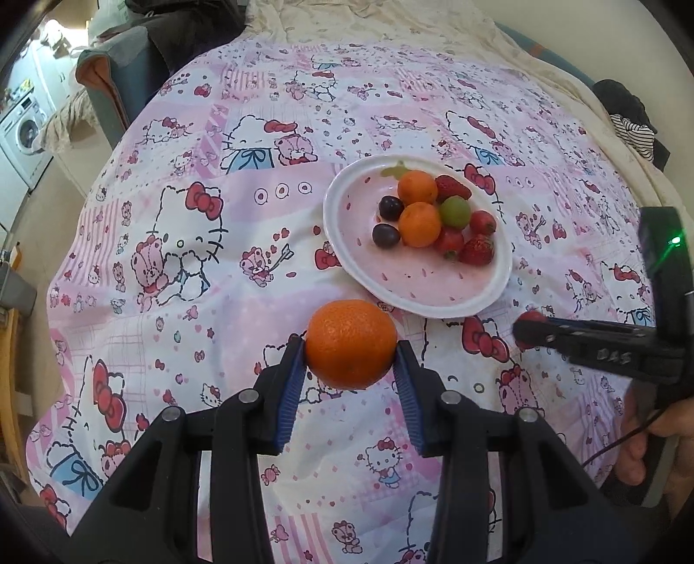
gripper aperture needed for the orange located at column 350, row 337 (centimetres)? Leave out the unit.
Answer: 4.0
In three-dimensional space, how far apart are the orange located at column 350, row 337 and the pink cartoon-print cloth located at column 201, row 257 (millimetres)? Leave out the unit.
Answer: 179
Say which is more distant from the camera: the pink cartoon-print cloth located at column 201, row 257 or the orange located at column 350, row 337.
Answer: pink cartoon-print cloth
